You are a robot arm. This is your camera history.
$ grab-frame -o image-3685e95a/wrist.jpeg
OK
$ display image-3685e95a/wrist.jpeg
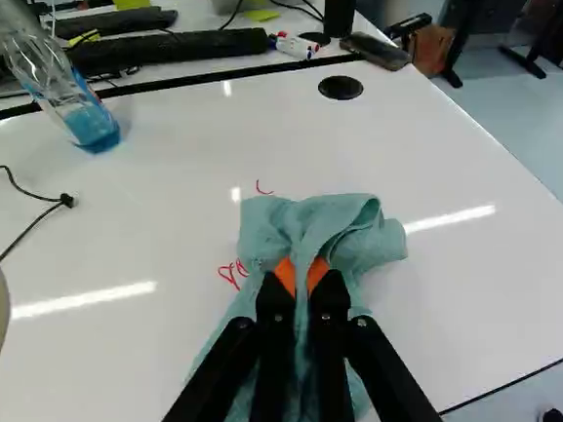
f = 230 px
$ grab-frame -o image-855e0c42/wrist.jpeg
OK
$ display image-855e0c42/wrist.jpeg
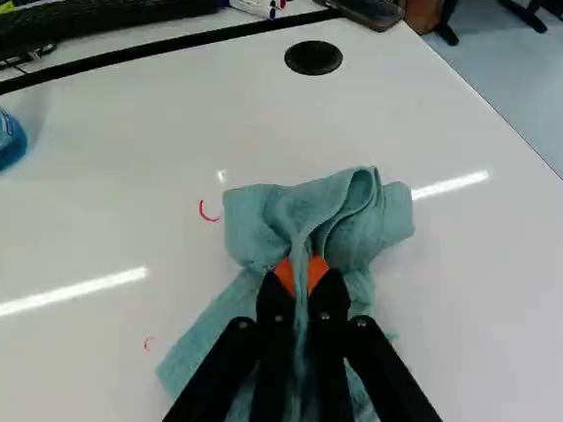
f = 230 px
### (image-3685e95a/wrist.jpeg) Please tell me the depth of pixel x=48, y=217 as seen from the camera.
32.5 centimetres

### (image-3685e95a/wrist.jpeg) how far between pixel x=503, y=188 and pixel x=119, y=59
76.0 centimetres

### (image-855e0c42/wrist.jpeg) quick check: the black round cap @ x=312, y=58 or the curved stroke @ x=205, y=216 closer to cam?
The curved stroke

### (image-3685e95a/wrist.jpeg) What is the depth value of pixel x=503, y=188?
30.2 centimetres

